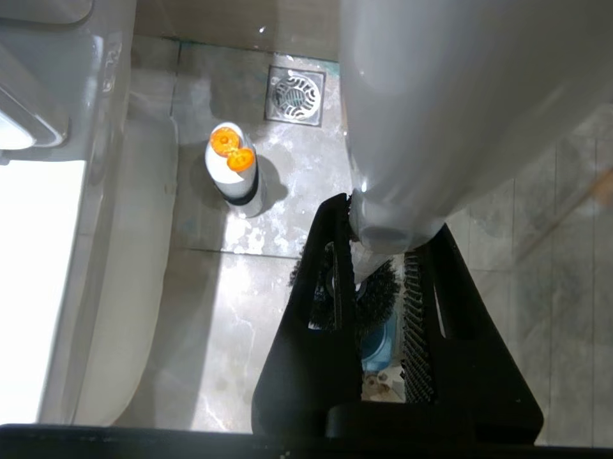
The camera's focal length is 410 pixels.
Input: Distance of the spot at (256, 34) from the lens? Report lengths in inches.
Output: 27.5 in
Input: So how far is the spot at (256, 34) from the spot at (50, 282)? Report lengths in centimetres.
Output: 55.7 cm
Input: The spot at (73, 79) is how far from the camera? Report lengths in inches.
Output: 11.5 in
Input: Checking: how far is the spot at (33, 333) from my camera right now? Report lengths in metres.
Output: 0.284 m
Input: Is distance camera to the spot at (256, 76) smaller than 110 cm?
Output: yes
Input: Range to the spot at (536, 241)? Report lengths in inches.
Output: 28.8 in
